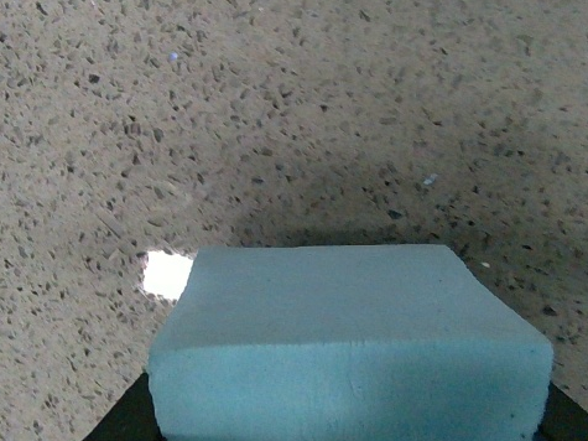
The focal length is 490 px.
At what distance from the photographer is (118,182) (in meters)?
0.14

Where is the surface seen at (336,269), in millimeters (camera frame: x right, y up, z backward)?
(9, -10, -103)

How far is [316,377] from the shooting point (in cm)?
7.0

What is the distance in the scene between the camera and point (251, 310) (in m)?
0.08

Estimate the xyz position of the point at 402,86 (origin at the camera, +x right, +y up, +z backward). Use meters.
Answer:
(0.028, 0.035, -0.127)

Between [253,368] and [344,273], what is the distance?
0.04 meters

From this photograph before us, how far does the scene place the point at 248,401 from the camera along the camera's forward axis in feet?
0.23

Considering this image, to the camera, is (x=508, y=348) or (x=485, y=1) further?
(x=485, y=1)

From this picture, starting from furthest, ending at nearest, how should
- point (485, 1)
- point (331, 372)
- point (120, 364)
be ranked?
1. point (120, 364)
2. point (485, 1)
3. point (331, 372)

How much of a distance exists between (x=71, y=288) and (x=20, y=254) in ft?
0.06

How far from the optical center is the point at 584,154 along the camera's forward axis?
0.409 feet

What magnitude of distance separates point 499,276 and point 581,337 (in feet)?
0.09

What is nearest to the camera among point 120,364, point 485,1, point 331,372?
point 331,372

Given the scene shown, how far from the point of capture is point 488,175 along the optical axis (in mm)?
128

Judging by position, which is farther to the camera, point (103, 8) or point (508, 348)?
point (103, 8)

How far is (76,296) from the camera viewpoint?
0.14m

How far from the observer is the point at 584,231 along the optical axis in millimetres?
127

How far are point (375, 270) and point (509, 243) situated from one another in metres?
0.05

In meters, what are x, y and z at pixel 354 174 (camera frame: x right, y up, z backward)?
(0.016, 0.012, -0.131)

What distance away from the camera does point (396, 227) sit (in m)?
0.13

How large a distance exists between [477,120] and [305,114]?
0.04 meters

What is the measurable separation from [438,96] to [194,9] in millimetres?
68
